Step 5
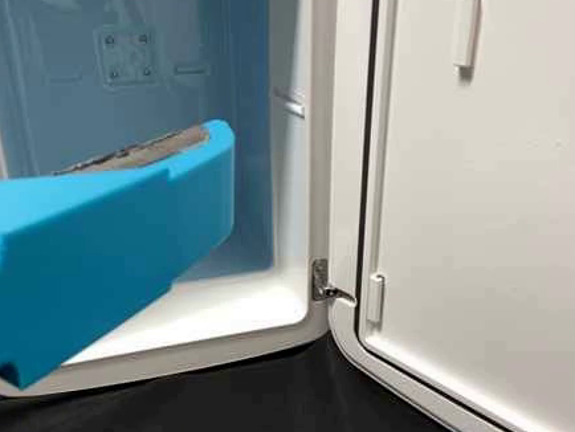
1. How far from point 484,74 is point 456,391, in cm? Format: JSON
{"result_cm": 19.1}
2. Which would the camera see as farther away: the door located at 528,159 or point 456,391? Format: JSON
{"result": "point 456,391"}
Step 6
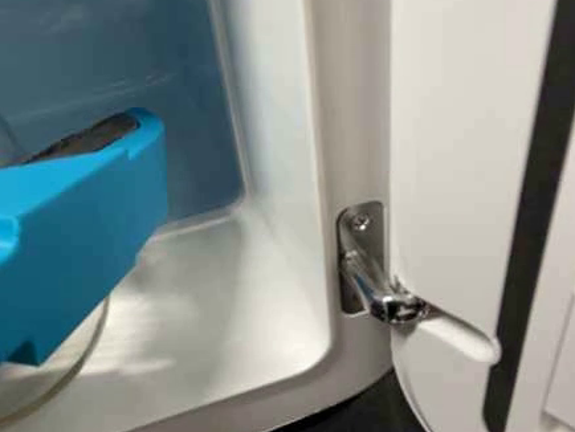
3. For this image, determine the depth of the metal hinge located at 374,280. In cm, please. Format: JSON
{"result_cm": 14.3}
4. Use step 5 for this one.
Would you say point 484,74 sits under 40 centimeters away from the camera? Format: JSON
{"result": true}
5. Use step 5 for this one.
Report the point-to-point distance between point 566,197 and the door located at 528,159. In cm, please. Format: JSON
{"result_cm": 2.5}
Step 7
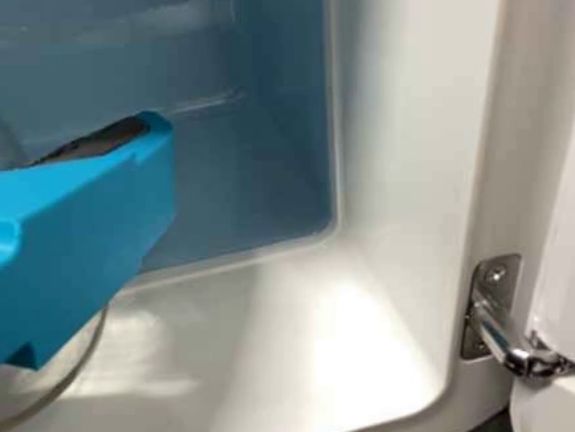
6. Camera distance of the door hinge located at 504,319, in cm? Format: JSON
{"result_cm": 14.7}
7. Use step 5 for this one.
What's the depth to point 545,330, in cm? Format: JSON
{"result_cm": 31.6}
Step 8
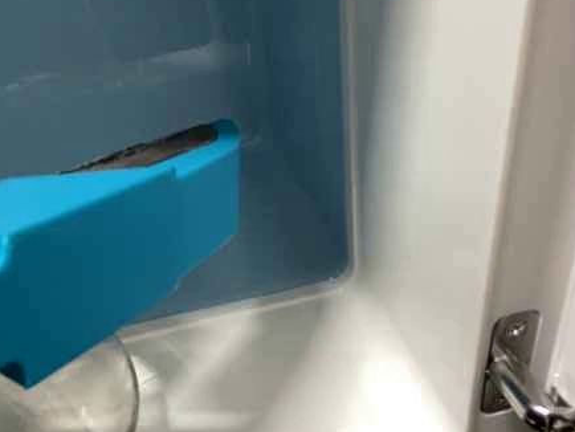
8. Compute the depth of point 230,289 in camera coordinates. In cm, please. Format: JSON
{"result_cm": 23.5}
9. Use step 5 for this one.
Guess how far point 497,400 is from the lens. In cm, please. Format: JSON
{"result_cm": 35.1}
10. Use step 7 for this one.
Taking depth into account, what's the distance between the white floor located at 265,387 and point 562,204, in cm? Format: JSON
{"result_cm": 9.9}
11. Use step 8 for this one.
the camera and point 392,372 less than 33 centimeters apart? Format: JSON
{"result": true}
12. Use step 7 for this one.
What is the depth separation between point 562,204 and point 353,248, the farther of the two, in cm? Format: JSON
{"result_cm": 9.1}
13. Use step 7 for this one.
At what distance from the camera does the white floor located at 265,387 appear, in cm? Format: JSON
{"result_cm": 17.7}
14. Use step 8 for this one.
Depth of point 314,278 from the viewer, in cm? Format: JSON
{"result_cm": 23.5}
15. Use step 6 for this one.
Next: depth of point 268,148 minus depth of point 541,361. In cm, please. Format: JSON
{"result_cm": 5.4}
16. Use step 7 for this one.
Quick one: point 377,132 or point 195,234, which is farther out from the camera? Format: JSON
{"result": "point 195,234"}
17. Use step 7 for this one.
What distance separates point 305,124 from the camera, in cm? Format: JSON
{"result_cm": 22.8}
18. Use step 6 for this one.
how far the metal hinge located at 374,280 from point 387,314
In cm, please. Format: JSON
{"result_cm": 1.0}
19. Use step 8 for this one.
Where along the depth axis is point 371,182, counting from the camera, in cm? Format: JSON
{"result_cm": 19.4}
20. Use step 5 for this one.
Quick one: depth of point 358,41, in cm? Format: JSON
{"result_cm": 34.9}
